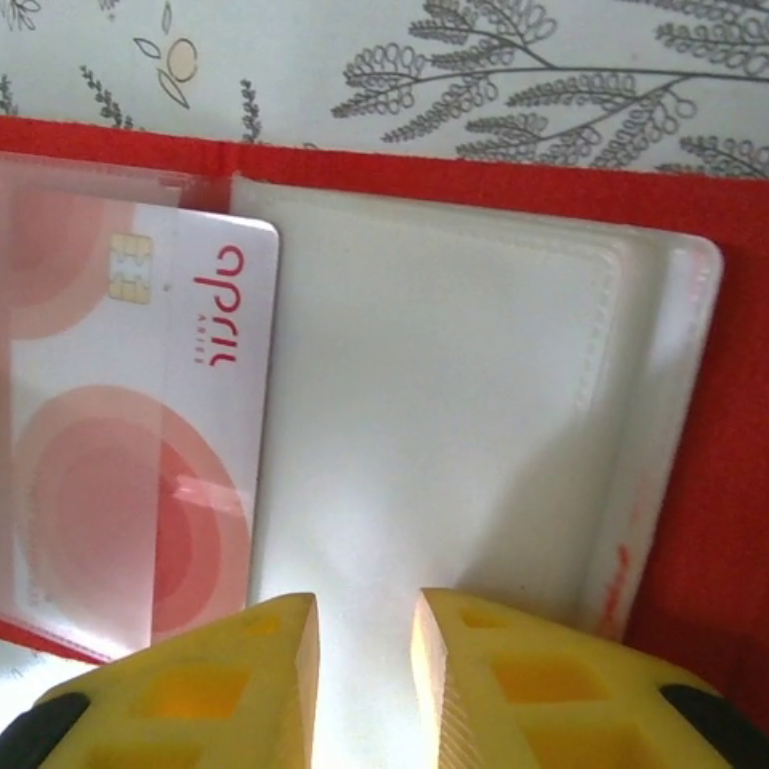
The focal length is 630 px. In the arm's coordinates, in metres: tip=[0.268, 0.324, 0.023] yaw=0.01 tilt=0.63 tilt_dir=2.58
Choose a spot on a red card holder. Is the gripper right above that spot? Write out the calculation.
Red card holder: pixel (756, 588)
Going straight down, the gripper lands at: (389, 608)
Error right in the picture ~ 0.048 m
Error up in the picture ~ 0.012 m
Picture right, in the arm's axes = (cos(yaw), sin(yaw)) = (cos(0.01), sin(0.01)) = (1.000, 0.010)
Picture up, in the arm's axes = (-sin(yaw), cos(yaw)) = (-0.010, 1.000)
Move = error right * picture right + error up * picture up = 0.048 * (1.000, 0.010) + 0.012 * (-0.010, 1.000) = (0.048, 0.012) m
New position = tip + move = (0.268, 0.324) + (0.048, 0.012) = (0.316, 0.336) m
Distance to move = sqrt(0.048**2 + 0.012**2) = 0.049 m
Lined up (within 0.02 m)? 0.049 >= 0.02, so no
